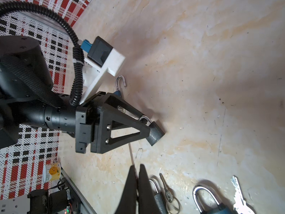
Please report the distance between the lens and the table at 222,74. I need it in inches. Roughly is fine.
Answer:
6 inches
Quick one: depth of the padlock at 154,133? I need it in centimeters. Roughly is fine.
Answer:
20 centimeters
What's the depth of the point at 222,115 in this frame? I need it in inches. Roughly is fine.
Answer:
6 inches
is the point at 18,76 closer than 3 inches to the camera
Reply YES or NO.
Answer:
NO
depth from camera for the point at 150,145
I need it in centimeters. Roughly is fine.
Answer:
22 centimeters
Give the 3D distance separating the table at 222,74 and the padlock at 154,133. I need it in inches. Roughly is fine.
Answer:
5 inches
